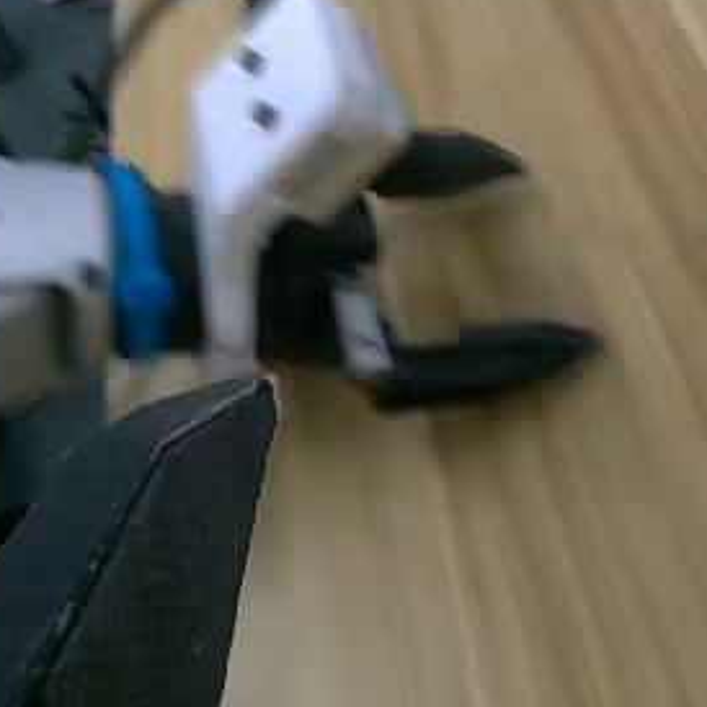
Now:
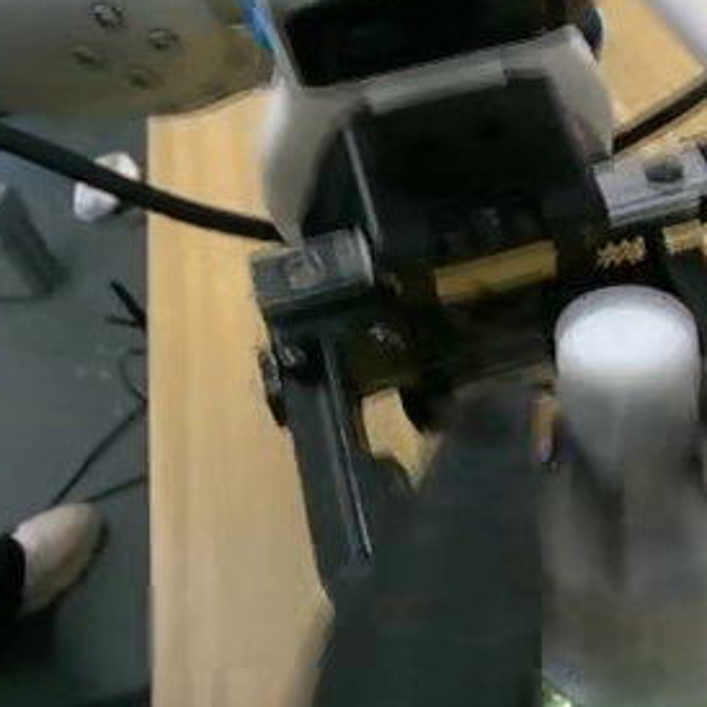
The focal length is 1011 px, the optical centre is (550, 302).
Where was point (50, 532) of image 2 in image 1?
hidden
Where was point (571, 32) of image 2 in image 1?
moved
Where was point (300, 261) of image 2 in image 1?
moved
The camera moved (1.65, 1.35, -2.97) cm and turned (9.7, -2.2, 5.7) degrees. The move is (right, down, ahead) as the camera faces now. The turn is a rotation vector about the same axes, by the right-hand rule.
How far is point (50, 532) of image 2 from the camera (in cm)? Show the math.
In image 1: hidden, so can't triangulate
Depth by eye ~ 110.1 cm
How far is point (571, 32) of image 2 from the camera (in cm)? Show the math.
In image 1: it moved, so can't triangulate
Depth by eye ~ 16.0 cm
